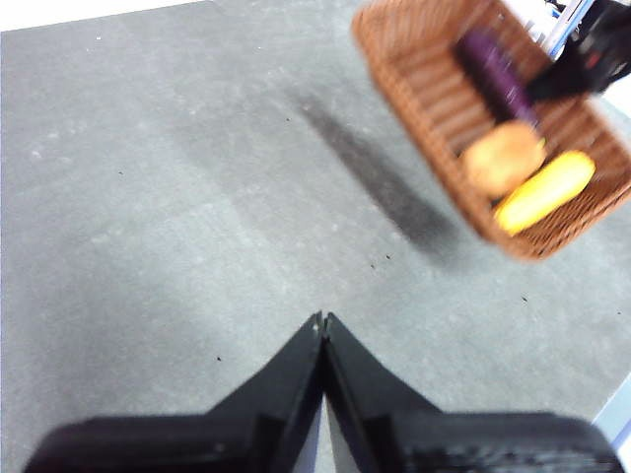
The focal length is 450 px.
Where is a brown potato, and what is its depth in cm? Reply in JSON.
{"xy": [503, 159], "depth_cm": 43.2}
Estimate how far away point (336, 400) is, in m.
0.098
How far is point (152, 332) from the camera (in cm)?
40.2
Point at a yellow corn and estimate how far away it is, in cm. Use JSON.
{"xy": [543, 190], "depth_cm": 42.3}
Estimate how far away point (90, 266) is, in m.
0.425
